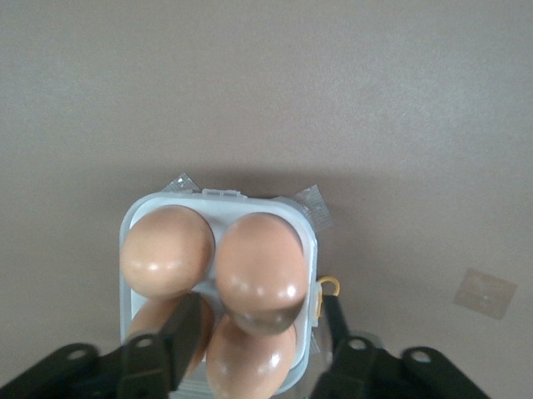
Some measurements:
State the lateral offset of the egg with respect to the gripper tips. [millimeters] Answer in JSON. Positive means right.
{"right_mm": -4}

